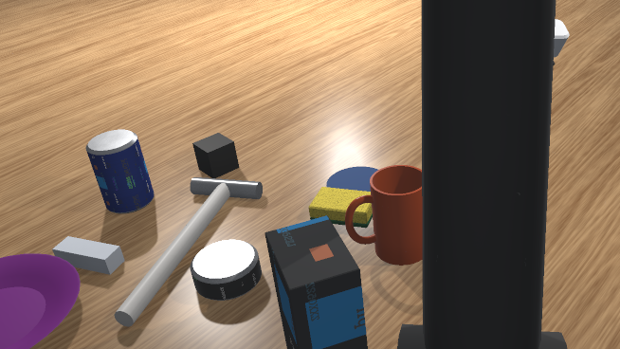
Tell me how far into the scene the sponge seen at (337,206) sits, measured from the camera.
[A] 87.7 centimeters
[B] 59.6 centimeters
[C] 40.6 centimeters
A
Which one is closer to the lens, the point at (25,228) or the can seen at (226,269), in this image?
[A] the point at (25,228)
[B] the can seen at (226,269)
B
So how far away from us is the box seen at (321,314) in this picture?
[A] 54.9 centimeters
[B] 25.3 centimeters
A
Distance from the point at (76,292) to the point at (25,228)?
[A] 24.1 centimeters
[B] 10.9 centimeters
[C] 16.2 centimeters
[D] 36.0 centimeters
A
Could you work out the distance between the box seen at (321,314) and the can seen at (226,269)?
[A] 24.8 centimeters
[B] 11.8 centimeters
A
Identify whichever of the point at (416,246) and the point at (248,79) lies farther from the camera.
[A] the point at (416,246)
[B] the point at (248,79)
B
